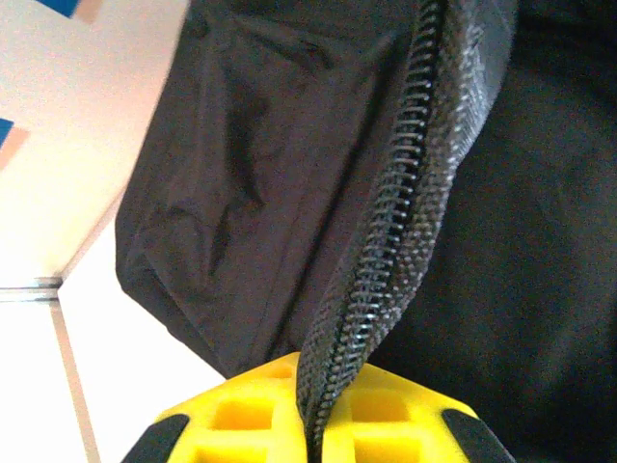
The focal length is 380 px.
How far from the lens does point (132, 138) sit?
1.513ft

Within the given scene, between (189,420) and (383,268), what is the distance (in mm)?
40

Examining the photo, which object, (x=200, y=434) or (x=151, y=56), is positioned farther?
(x=151, y=56)

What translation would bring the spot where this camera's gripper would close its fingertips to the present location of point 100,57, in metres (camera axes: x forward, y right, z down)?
(0.279, -0.208, -0.207)

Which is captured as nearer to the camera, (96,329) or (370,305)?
(370,305)

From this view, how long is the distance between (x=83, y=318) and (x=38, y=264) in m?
0.115

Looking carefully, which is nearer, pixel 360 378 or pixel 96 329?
pixel 360 378

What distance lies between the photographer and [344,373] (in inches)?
2.44

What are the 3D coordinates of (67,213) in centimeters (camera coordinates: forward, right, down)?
(50.0, -32.1, -2.3)

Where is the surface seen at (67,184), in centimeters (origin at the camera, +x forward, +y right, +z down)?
(46.6, -30.1, -5.7)

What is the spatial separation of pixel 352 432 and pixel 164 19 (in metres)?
0.425

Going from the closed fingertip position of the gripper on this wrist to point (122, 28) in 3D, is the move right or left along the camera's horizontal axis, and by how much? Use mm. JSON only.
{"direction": "left", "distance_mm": 181}

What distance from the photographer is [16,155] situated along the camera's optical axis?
407mm

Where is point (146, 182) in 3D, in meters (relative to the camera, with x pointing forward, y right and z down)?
(0.322, -0.139, -0.041)

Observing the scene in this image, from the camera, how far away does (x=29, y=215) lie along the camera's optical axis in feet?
1.554

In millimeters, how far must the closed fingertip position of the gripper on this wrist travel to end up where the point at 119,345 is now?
447

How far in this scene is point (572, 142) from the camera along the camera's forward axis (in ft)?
0.544

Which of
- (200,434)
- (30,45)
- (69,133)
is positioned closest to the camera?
(200,434)

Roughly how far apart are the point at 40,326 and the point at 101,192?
228 mm

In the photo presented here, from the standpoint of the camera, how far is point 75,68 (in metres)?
0.369

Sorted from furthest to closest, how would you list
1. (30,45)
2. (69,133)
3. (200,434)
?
(69,133), (30,45), (200,434)

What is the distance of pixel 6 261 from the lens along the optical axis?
20.17 inches

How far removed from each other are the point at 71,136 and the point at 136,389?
0.971 feet

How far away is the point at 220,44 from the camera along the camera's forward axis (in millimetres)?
269

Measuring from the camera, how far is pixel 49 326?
1.824 ft

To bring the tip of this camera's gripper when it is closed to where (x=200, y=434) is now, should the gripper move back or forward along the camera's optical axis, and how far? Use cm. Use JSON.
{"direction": "back", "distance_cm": 3.5}

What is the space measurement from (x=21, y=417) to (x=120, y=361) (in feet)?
0.469
